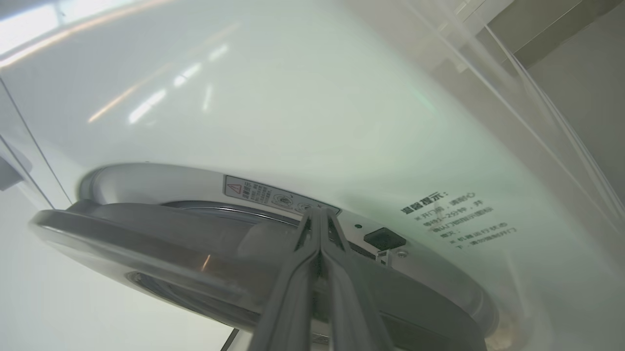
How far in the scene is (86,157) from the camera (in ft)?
0.43

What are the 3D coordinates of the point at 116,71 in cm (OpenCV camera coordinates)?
(-7.3, -3.8, 8.7)

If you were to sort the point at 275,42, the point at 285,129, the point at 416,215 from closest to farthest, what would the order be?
the point at 275,42 < the point at 285,129 < the point at 416,215

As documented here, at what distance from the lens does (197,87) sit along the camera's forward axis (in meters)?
0.09

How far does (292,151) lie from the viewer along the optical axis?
9.9cm

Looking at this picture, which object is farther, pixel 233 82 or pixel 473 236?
pixel 473 236

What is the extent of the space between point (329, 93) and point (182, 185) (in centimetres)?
12.0

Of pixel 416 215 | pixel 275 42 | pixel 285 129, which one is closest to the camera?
pixel 275 42

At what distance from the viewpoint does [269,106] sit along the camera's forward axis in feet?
0.28

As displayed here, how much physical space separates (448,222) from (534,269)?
2.37 inches

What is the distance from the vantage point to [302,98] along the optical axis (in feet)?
0.26

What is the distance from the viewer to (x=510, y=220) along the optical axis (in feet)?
0.33

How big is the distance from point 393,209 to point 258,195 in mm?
87

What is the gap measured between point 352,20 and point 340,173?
57 millimetres

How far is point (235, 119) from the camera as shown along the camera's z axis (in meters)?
0.09

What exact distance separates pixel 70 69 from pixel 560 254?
233 mm

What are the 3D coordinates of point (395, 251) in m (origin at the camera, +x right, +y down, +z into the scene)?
(0.053, 0.050, 0.155)

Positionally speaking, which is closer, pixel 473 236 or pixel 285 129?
pixel 285 129

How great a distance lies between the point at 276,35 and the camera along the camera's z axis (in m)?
0.07

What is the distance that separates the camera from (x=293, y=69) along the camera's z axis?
0.07 metres

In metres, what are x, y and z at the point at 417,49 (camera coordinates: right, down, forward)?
(0.033, -0.039, 0.075)

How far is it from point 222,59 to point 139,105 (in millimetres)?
49

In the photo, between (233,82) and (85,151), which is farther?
(85,151)
